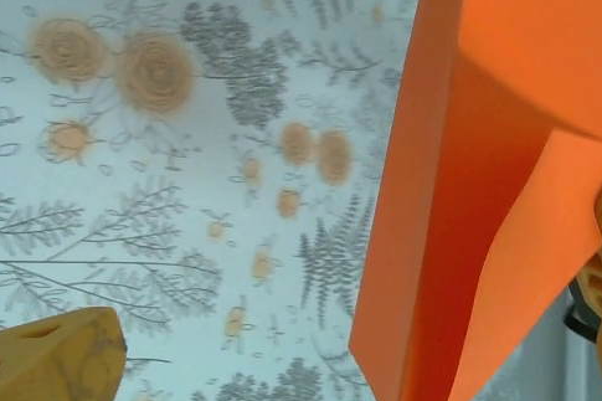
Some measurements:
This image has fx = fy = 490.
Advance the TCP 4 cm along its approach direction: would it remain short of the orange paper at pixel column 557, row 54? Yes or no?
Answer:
Yes
